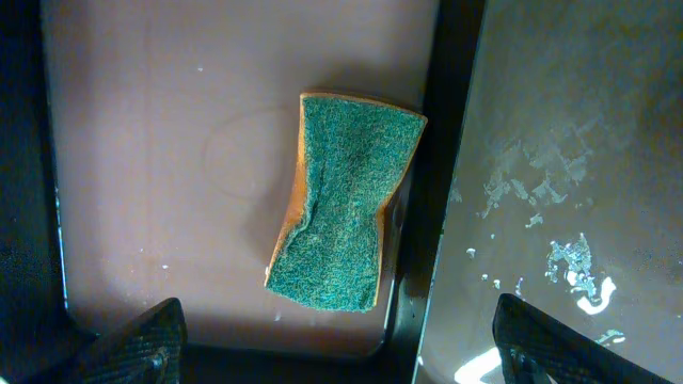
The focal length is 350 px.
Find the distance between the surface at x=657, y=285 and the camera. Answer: I'd estimate 18.4 cm.
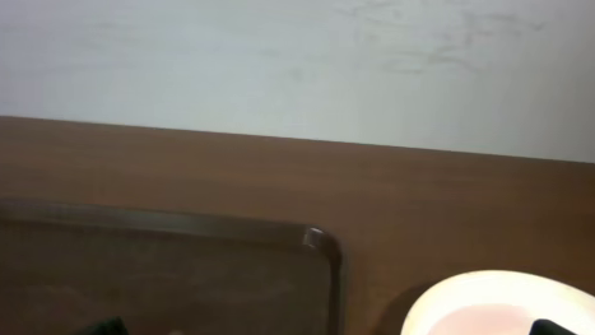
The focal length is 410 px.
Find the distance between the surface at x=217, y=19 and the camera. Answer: I'd estimate 57.8 cm.
